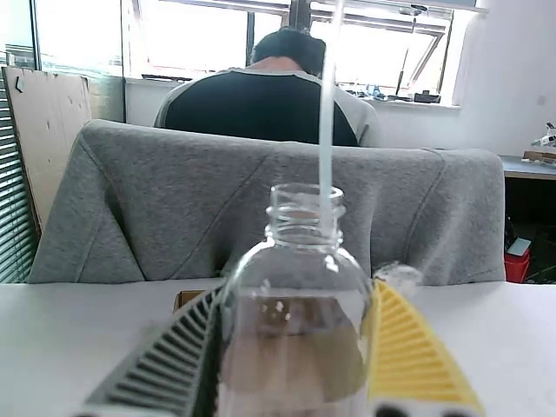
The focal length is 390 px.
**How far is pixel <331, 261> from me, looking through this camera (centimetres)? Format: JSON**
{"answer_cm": 10.2}

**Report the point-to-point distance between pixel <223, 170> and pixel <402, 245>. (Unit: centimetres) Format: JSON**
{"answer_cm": 25.6}

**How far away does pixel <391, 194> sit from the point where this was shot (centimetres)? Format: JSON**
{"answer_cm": 45.5}

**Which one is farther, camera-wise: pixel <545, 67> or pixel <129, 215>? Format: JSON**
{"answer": "pixel <545, 67>"}

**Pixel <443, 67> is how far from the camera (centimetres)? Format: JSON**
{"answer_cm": 221.7}

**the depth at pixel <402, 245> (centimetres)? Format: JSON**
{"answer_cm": 50.3}

